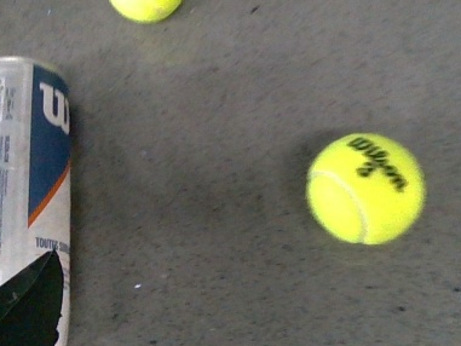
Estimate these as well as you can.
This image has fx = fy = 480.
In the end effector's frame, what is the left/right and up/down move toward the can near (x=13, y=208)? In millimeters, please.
Move 135 mm to the left and 108 mm down.

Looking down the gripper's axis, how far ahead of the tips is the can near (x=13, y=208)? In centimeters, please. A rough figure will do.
Approx. 17 cm.

